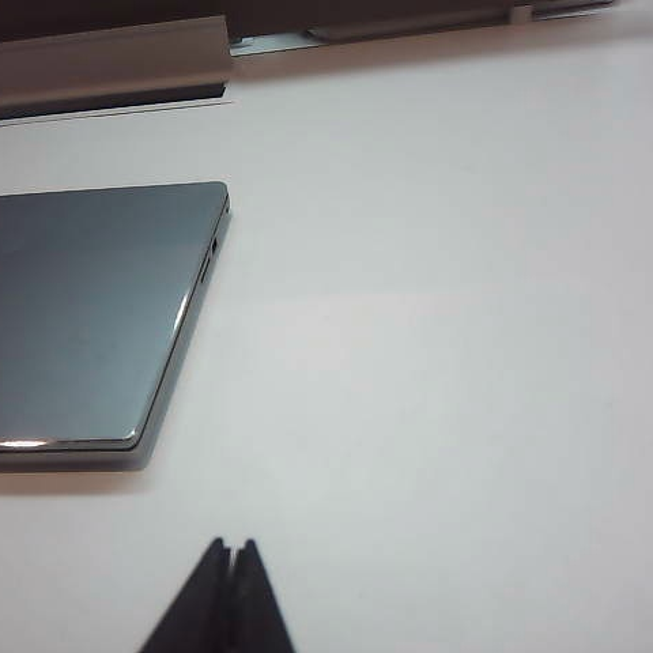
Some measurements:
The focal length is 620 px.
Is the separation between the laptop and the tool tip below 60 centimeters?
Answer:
Yes.
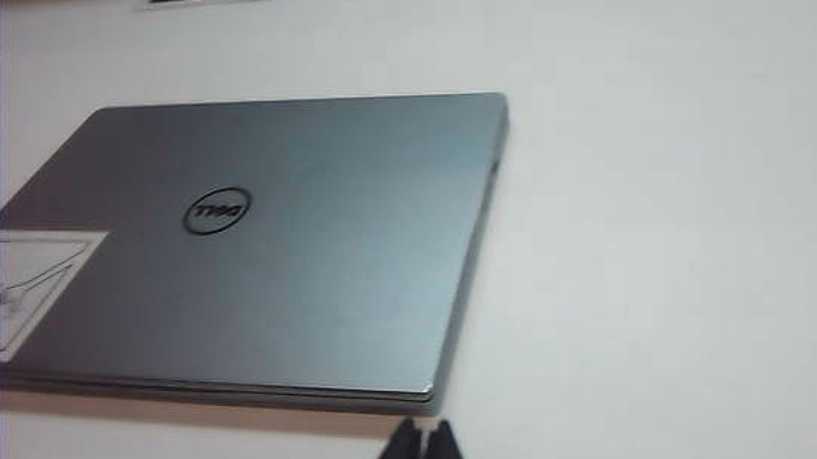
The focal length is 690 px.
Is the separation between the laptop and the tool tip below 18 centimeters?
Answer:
No.
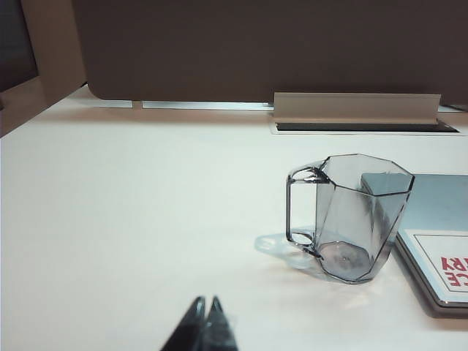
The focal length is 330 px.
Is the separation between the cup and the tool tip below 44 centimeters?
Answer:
Yes.
